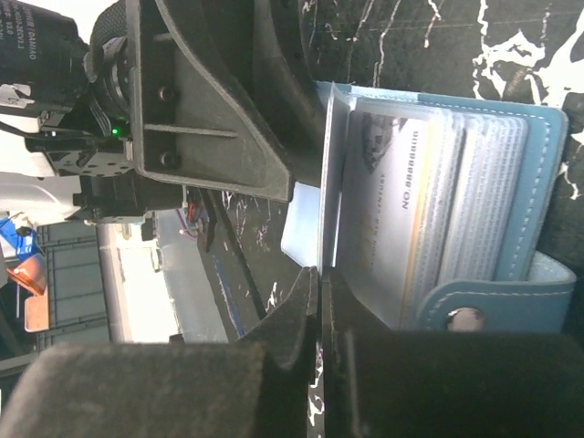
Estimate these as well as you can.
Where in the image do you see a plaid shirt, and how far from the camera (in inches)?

not found

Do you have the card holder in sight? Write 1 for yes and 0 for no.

1

